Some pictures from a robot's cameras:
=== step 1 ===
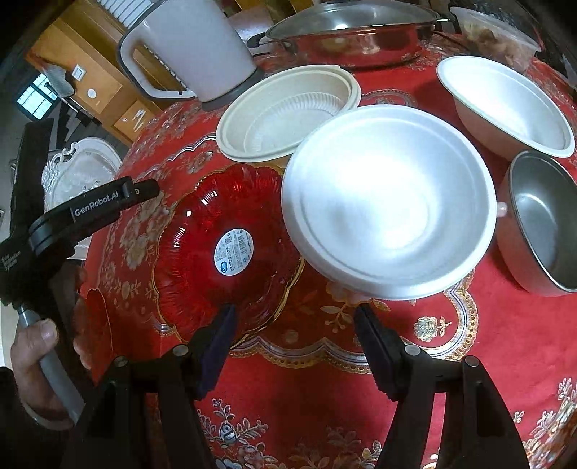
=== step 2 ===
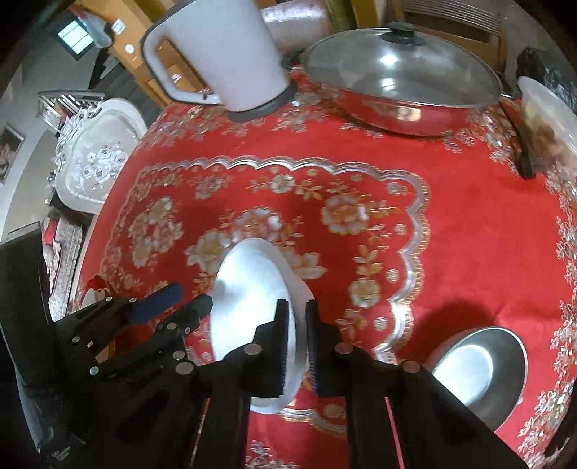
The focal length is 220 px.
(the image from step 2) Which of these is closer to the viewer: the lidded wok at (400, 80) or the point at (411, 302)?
the point at (411, 302)
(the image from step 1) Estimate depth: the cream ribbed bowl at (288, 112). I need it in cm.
approx. 22.9 cm
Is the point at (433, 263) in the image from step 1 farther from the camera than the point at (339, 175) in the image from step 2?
no
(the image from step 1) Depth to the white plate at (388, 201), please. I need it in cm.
approx. 15.0 cm
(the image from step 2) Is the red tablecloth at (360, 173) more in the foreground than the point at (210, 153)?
yes
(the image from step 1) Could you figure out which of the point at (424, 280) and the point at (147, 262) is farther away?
the point at (147, 262)
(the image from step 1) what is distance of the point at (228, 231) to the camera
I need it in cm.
approx. 20.3 cm
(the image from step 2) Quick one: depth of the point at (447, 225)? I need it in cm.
approx. 18.0 cm
